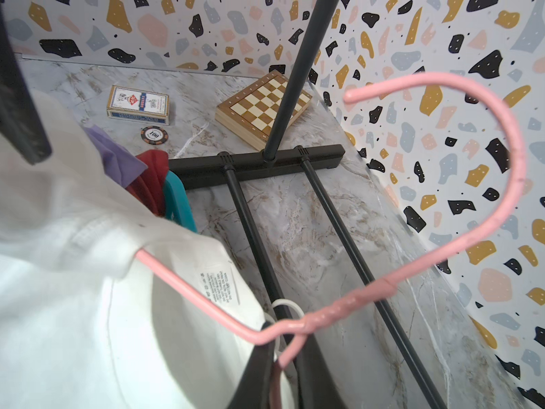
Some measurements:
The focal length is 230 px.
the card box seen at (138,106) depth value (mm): 410
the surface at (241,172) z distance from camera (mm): 398
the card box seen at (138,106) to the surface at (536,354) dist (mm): 792
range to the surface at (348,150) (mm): 570
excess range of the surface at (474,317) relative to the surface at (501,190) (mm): 66
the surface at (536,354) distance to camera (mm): 365
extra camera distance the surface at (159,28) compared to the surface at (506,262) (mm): 136
